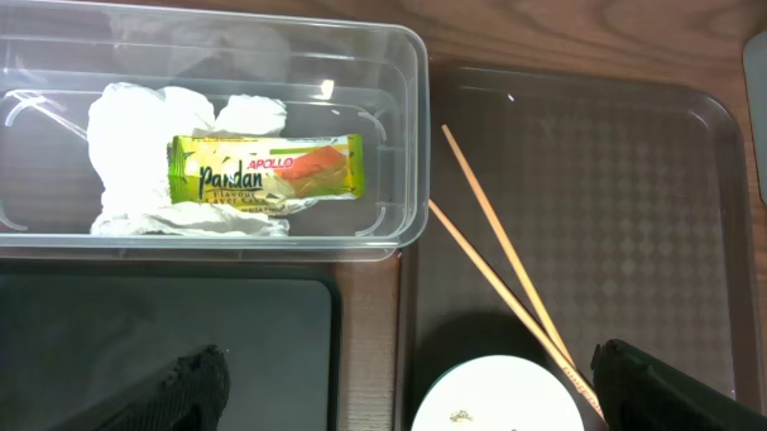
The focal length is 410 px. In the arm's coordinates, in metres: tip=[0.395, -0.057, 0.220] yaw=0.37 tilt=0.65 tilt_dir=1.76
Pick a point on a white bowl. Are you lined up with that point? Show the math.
White bowl: pixel (498, 402)
Spot straight below the gripper: (365, 314)
Error right in the picture ≈ 0.099 m
Error up in the picture ≈ -0.064 m
Picture right, in the arm's axes = (cos(yaw), sin(yaw)) = (cos(0.37), sin(0.37)) = (0.932, 0.362)
Picture up, in the arm's axes = (-sin(yaw), cos(yaw)) = (-0.362, 0.932)
Move = error right * picture right + error up * picture up = 0.099 * (0.932, 0.362) + (-0.064) * (-0.362, 0.932) = (0.115, -0.024) m
New position = tip + move = (0.395, -0.057) + (0.115, -0.024) = (0.510, -0.081) m
Distance to move = sqrt(0.115^2 + (-0.024)^2) = 0.117 m
Lined up (within 0.02 m)? 0.117 >= 0.02, so no
